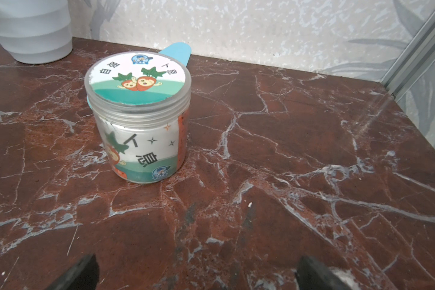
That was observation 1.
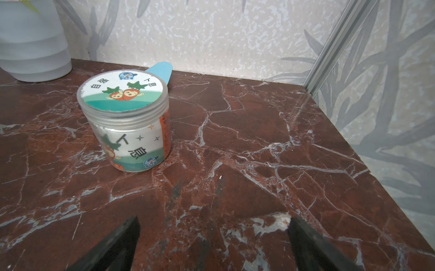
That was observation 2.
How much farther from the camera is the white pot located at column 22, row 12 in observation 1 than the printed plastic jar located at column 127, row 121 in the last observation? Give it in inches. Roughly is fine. 5
